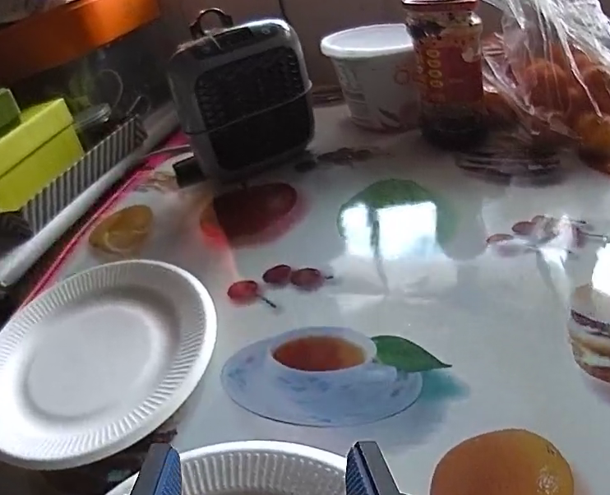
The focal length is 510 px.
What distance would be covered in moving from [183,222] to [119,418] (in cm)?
20.6

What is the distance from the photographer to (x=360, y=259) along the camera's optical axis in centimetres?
33.1

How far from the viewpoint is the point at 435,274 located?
30.5 cm

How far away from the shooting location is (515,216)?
337mm

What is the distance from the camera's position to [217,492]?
204 millimetres

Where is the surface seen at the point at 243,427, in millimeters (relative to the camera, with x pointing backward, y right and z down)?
(-242, -30, 90)

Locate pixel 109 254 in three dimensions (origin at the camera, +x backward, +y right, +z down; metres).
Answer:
(-0.405, -0.164, 0.003)

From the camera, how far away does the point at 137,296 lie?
339 millimetres

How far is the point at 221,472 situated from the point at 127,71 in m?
0.635

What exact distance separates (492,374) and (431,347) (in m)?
0.037

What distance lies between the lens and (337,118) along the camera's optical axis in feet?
1.768

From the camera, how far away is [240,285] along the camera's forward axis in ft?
1.096

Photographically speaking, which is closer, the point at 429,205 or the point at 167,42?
the point at 429,205

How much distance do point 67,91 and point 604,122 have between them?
65.7cm

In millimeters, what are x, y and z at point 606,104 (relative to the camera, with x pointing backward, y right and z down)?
(-368, 258, -132)

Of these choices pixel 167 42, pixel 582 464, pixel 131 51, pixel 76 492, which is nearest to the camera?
pixel 582 464

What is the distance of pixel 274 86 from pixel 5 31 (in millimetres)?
459

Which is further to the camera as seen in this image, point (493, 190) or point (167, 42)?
point (167, 42)

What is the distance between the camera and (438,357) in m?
0.252

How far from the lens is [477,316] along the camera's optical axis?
10.60 inches

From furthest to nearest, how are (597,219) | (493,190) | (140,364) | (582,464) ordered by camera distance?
(493,190) > (597,219) > (140,364) > (582,464)

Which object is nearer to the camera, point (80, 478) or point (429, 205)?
point (80, 478)

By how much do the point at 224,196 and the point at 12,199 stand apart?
0.883 feet
